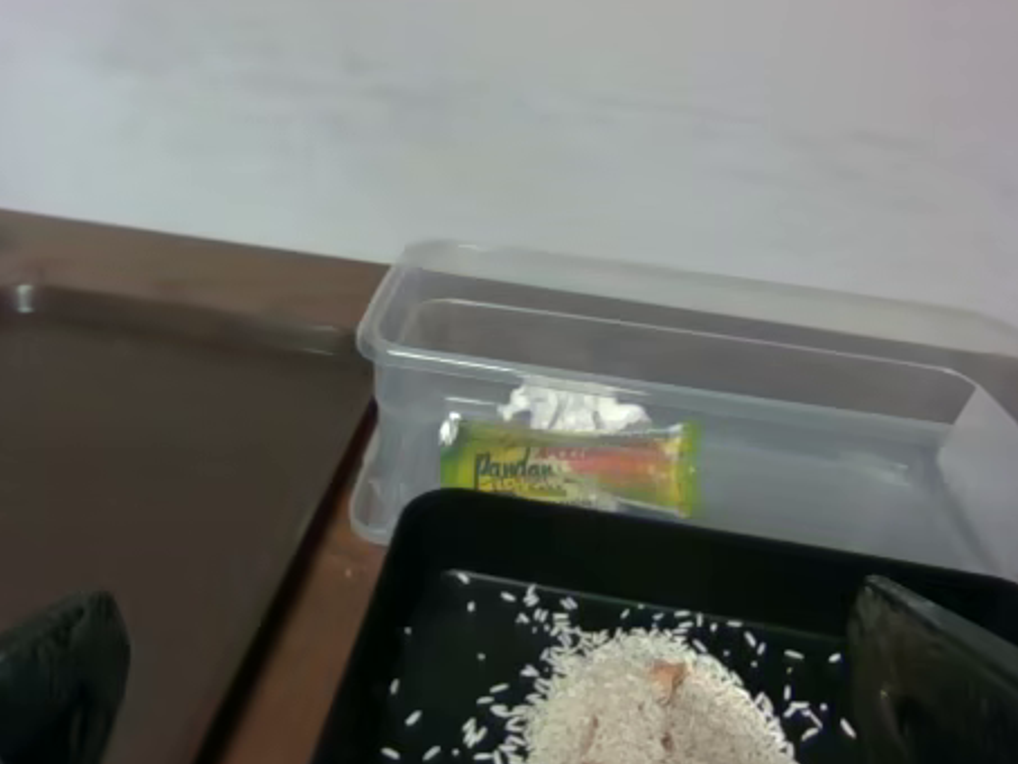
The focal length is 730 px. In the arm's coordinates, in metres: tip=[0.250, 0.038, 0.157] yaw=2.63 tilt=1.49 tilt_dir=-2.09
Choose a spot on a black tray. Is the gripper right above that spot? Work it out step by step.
Black tray: at (643, 565)
Where the gripper would land: below the picture
Offset right in the picture ≈ 0.080 m
Offset up in the picture ≈ 0.164 m
Picture right, in the arm's axes = (cos(yaw), sin(yaw)) = (cos(2.63), sin(2.63)) = (-0.872, 0.490)
Picture up, in the arm's axes = (-sin(yaw), cos(yaw)) = (-0.490, -0.872)
Move = offset right · picture right + offset up · picture up = 0.080 · (-0.872, 0.490) + 0.164 · (-0.490, -0.872) = (-0.150, -0.104) m
Goal = tip + move = (0.250, 0.038) + (-0.150, -0.104) = (0.100, -0.066) m
Length of the move = √((-0.150)² + (-0.104)²) = 0.183 m
Lined up (within 0.02 m)? 0.183 ≥ 0.02, so no
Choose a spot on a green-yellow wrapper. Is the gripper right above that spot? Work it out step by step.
Green-yellow wrapper: at (619, 470)
Where the gripper would land: below the picture
Offset right in the picture ≈ 0.080 m
Offset up in the picture ≈ 0.227 m
Picture right, in the arm's axes = (cos(yaw), sin(yaw)) = (cos(2.63), sin(2.63)) = (-0.872, 0.490)
Picture up, in the arm's axes = (-sin(yaw), cos(yaw)) = (-0.490, -0.872)
Move = offset right · picture right + offset up · picture up = 0.080 · (-0.872, 0.490) + 0.227 · (-0.490, -0.872) = (-0.181, -0.159) m
Goal = tip + move = (0.250, 0.038) + (-0.181, -0.159) = (0.069, -0.121) m
Length of the move = √((-0.181)² + (-0.159)²) = 0.241 m
Lined up (within 0.02 m)? 0.241 ≥ 0.02, so no
